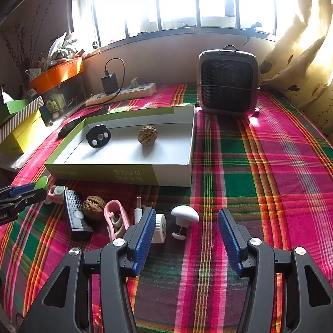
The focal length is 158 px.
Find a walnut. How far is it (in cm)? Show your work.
Position in the image: (147, 135)
Endpoints: (137, 135), (157, 135)
Apparent size = 157 - 137 = 20 px
Actual size: about 2.9 cm
Distance = focal length * actual size / apparent size = 158 * 2.9 / 20 = 22.9 cm
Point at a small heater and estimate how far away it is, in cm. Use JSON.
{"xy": [228, 82], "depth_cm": 24.0}
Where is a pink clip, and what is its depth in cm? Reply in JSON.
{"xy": [115, 217], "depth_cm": 14.7}
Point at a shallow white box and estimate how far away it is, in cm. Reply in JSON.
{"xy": [125, 177], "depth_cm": 17.4}
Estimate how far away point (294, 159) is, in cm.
20.0
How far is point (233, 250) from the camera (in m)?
0.08
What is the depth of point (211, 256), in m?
0.12
